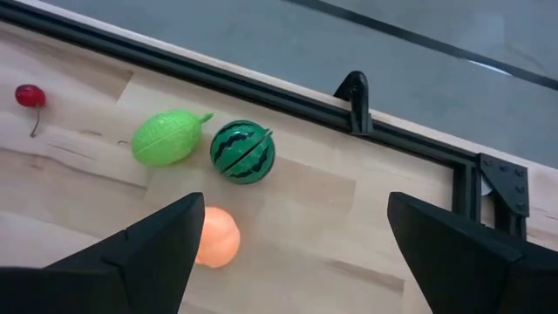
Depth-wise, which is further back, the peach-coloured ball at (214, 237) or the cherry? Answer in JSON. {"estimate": "cherry"}
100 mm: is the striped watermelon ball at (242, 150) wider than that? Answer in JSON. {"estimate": false}
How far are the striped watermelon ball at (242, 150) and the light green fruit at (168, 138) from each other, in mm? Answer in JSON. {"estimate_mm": 71}
